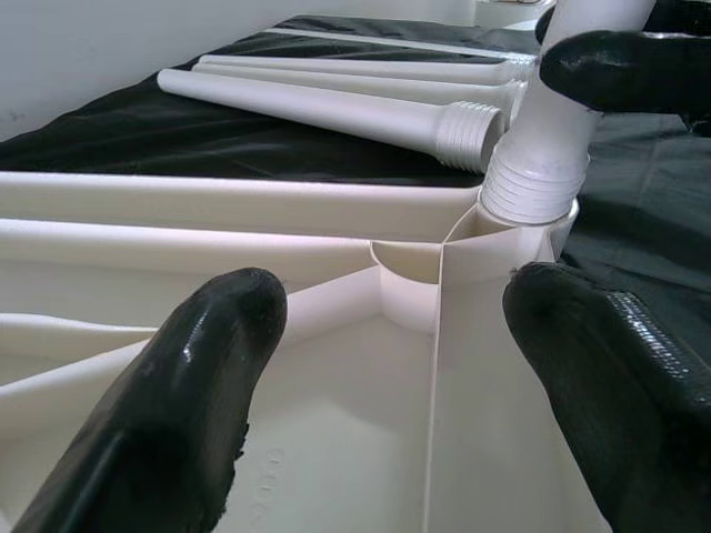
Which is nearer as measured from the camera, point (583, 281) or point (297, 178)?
point (583, 281)

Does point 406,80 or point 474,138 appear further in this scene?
point 406,80

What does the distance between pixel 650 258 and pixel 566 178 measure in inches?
3.84

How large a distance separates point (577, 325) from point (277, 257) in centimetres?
18.0

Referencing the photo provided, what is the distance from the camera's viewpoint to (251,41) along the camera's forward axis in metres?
0.828

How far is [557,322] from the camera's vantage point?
0.263 ft

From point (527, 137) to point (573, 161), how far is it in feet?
0.081

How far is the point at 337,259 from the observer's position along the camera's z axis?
0.230 metres

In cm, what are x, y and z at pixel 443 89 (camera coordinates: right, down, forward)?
(6.8, -14.7, 38.3)

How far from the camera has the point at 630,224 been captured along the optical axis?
301 mm

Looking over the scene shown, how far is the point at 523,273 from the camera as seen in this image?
0.097m

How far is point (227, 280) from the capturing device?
8.9 cm

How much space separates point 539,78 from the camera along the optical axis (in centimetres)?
20.5

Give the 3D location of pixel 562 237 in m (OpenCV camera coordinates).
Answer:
(0.105, -0.014, 0.241)

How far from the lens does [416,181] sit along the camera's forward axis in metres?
0.328

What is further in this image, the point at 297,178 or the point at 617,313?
the point at 297,178

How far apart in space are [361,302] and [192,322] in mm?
145

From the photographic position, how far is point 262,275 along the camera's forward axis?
0.095 metres

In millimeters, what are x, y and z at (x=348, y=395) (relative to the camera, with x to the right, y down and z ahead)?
(-6, 55, 189)

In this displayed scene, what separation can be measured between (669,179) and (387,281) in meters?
0.263

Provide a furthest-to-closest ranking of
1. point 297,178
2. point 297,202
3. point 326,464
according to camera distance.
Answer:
point 297,178 > point 297,202 > point 326,464

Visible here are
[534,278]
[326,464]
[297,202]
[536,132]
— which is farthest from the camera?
[297,202]

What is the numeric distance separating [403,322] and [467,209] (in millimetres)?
79
